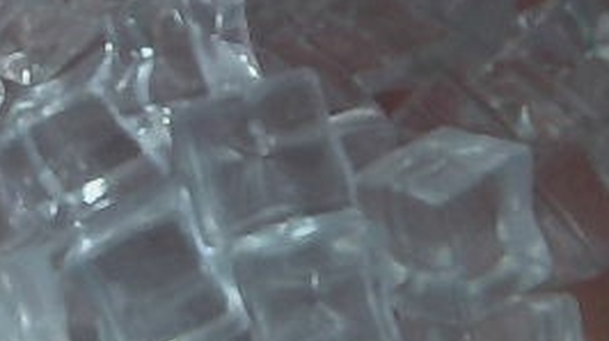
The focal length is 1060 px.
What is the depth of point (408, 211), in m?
0.169
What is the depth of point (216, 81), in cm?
16.9
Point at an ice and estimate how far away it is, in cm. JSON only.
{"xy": [452, 195], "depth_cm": 16.9}
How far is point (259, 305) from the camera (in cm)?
16.8
